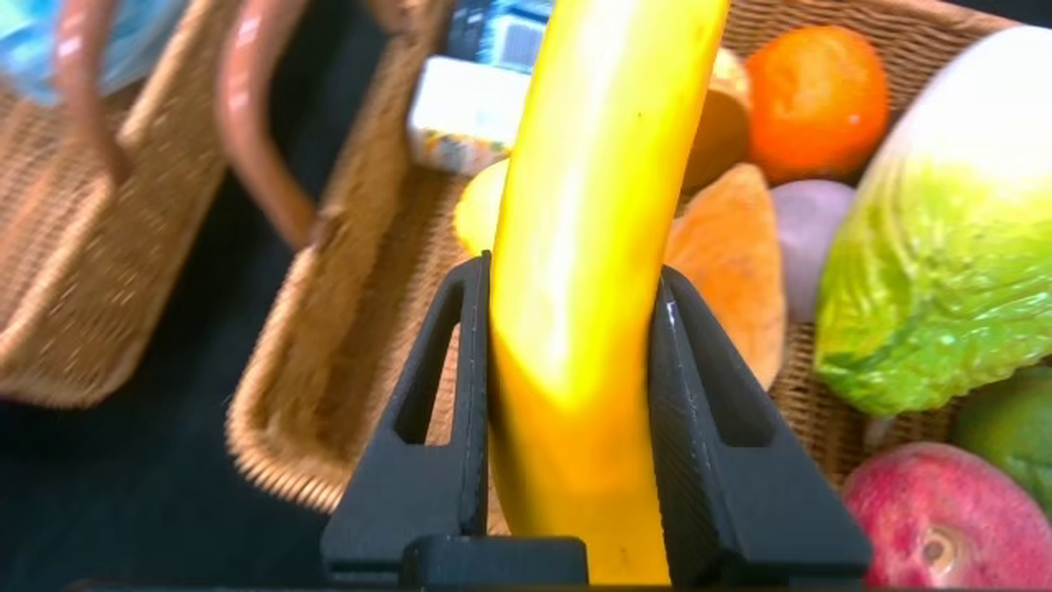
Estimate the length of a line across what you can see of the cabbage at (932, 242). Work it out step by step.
Physical size ≈ 13.1 cm
Endpoints: (932, 79), (932, 408)
Apparent size = 408 - 79 = 329 px
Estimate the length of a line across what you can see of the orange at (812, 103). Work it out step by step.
Physical size ≈ 6.2 cm
Endpoints: (749, 107), (889, 99)
Apparent size = √((889 - 749)² + (107 - 99)²) = 140 px
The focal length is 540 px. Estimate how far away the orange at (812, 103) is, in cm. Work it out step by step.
Distance = focal length × physical size / apparent size = 540 × 6.2 / 140 = 23.9 cm
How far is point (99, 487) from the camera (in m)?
0.238
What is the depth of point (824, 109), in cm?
23.5
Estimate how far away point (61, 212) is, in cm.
26.5
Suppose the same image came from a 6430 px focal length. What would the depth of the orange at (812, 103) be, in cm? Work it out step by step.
Distance = focal length × physical size / apparent size = 6430 × 6.2 / 140 = 284.8 cm
